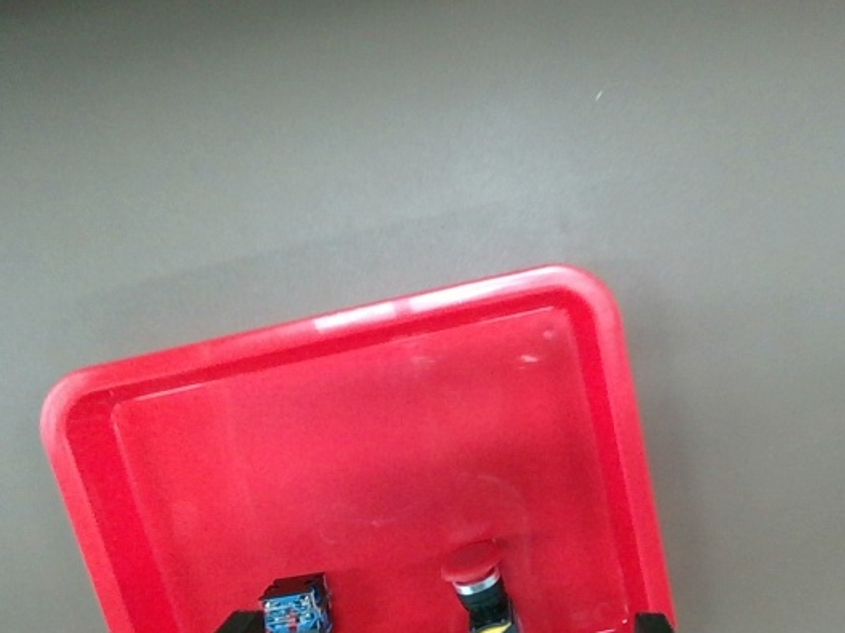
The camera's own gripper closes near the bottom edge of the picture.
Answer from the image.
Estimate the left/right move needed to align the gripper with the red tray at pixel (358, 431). left by 0.071 meters
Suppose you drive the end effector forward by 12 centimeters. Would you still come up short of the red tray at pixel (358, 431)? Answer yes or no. yes
